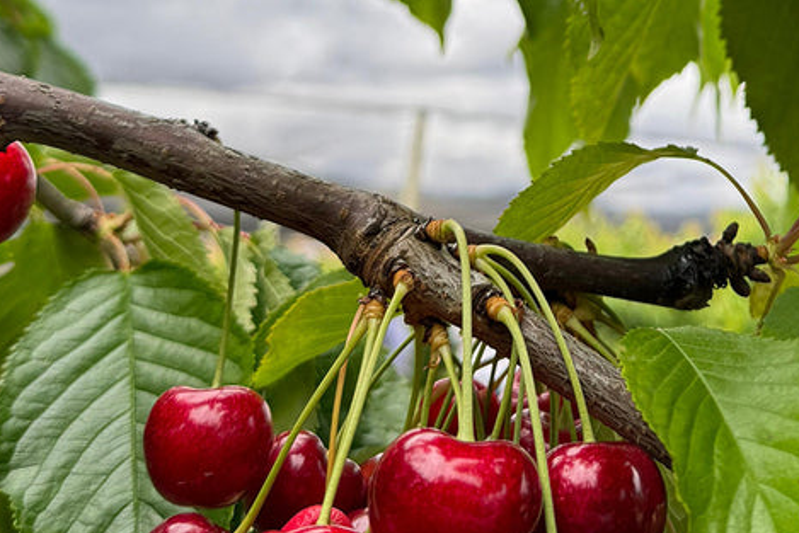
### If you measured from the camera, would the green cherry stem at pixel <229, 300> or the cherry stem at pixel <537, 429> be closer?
the cherry stem

